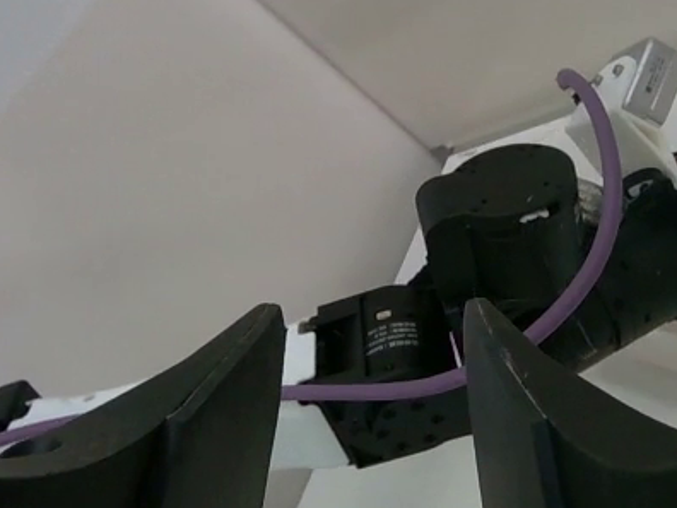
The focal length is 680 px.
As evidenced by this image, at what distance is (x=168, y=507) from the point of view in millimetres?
79

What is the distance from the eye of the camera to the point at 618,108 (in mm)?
302

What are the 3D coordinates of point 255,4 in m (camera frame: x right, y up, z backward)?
(-0.121, 0.368, -0.994)

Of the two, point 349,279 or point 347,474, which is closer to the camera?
point 347,474

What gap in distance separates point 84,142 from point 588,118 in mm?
700

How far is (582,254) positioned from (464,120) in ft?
2.601

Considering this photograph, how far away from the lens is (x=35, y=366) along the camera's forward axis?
0.811 m

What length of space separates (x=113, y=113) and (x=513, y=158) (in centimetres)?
70.9

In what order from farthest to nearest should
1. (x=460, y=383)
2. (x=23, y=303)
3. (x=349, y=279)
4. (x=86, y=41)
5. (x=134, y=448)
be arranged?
(x=349, y=279) → (x=86, y=41) → (x=23, y=303) → (x=460, y=383) → (x=134, y=448)

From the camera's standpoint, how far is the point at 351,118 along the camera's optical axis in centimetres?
107.1

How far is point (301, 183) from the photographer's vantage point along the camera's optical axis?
1014mm

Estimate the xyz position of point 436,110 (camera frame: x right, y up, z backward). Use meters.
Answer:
(0.155, 0.225, -1.043)

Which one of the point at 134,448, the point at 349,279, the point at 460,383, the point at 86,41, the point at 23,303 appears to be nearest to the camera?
the point at 134,448

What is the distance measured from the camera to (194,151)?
0.930m

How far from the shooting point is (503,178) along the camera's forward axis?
27.6 centimetres

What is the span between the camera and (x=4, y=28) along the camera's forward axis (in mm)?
840

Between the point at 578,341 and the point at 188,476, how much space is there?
247mm

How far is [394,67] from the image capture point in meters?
0.995

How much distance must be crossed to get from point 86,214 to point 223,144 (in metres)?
0.207

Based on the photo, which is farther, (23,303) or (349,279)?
(349,279)

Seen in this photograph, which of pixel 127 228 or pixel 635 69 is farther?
pixel 127 228

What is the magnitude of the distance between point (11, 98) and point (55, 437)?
0.842 meters

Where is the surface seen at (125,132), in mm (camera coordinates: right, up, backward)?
(-271, 156, -885)
